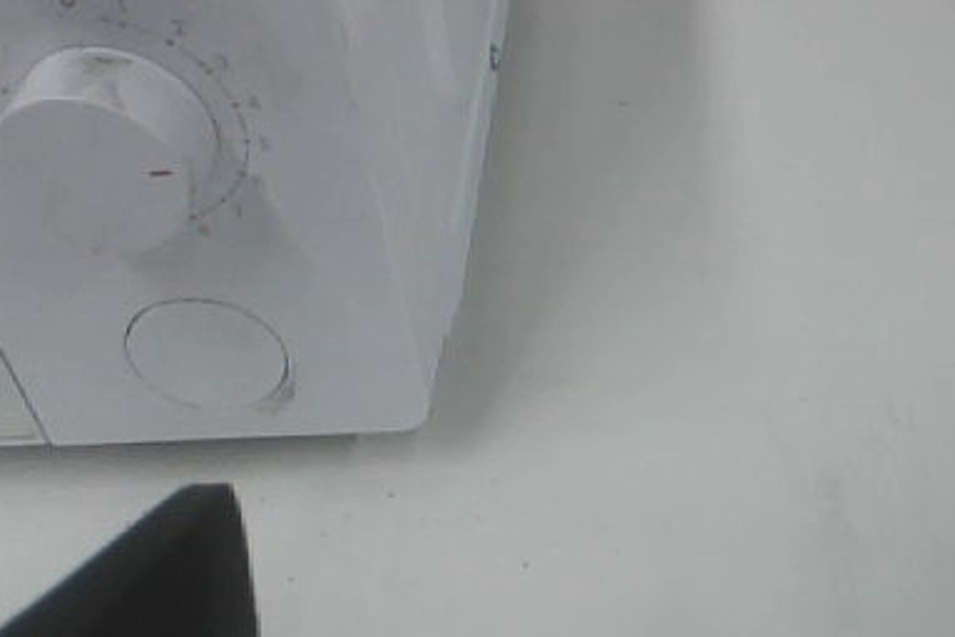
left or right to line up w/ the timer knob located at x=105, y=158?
left
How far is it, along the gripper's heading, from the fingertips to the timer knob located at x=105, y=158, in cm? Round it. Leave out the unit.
12
